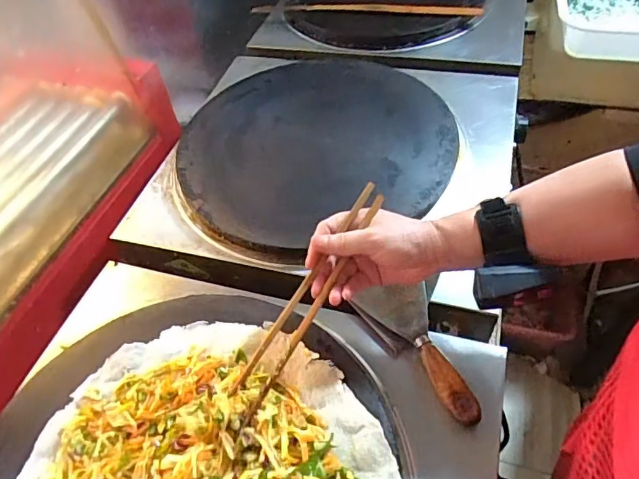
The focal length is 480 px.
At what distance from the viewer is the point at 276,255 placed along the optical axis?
1.880ft

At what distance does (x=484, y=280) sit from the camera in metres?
0.408

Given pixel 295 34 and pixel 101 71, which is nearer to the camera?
pixel 101 71

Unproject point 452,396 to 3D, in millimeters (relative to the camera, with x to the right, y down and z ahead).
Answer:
(127, 149, 454)

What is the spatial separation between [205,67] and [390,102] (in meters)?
0.461

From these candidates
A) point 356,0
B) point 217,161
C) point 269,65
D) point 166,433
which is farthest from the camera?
point 356,0

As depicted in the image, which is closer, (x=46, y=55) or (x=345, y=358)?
(x=345, y=358)

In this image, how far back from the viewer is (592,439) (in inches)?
12.64

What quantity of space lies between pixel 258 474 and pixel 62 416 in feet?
0.684

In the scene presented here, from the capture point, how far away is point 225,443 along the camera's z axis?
413mm

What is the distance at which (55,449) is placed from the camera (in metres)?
0.435

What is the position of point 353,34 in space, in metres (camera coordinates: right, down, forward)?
(0.060, -0.363, 0.846)

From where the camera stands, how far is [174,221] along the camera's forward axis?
2.068 feet

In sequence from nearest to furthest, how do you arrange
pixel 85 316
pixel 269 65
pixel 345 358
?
pixel 345 358, pixel 85 316, pixel 269 65

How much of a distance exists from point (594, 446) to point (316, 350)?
250mm

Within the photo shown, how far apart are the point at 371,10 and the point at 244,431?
2.517ft

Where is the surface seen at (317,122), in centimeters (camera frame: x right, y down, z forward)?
(-0.3, -16.9, 69.4)

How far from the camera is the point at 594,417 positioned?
0.323m

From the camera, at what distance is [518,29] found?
84.7 cm

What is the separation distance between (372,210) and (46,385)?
37.3 cm

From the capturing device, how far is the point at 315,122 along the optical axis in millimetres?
696

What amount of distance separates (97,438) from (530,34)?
1.097 meters

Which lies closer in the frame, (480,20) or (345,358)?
(345,358)
